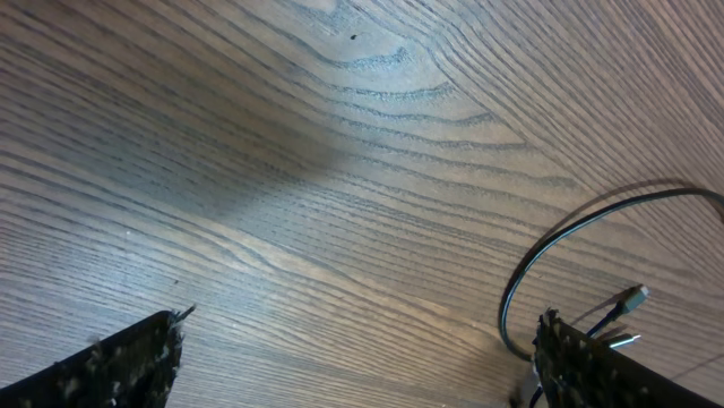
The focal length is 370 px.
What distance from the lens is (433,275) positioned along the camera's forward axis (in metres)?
0.24

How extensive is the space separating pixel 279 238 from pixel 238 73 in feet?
0.28

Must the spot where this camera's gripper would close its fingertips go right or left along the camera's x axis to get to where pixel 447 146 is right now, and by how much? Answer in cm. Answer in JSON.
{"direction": "right", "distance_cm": 4.7}

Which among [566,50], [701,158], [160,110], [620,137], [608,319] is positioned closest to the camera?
[160,110]

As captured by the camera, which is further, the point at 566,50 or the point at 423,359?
the point at 423,359

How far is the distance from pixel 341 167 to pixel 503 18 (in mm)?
109

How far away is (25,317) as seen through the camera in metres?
0.18

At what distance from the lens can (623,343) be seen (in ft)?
1.11

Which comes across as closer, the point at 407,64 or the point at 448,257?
the point at 407,64

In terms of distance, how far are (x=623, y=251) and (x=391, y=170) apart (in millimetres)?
208

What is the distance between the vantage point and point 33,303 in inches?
7.16

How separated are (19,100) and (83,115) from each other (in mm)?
21

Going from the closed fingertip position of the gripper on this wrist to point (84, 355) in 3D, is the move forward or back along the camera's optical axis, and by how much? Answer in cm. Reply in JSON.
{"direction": "back", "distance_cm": 2.6}

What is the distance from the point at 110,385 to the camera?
0.228 ft

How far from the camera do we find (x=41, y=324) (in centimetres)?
18.8

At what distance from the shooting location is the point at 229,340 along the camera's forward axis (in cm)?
22.2

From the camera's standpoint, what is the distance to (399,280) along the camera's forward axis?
0.24 meters

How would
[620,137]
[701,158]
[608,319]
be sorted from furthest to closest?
1. [608,319]
2. [701,158]
3. [620,137]

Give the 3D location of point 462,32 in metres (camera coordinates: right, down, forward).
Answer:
(0.048, -0.084, 0.178)

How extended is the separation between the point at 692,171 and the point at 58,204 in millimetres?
388

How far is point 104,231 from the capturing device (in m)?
0.18

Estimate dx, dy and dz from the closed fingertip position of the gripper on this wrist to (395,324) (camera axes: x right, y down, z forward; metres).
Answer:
(0.023, 0.048, 0.157)

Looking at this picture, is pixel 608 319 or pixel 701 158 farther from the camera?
pixel 608 319

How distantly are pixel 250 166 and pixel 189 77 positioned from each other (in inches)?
1.84

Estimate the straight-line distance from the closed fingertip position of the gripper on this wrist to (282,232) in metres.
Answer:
0.12

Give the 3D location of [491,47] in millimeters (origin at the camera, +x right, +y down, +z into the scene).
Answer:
(65, -80, 185)

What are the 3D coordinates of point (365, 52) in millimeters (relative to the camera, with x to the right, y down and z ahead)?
(1, -71, 171)
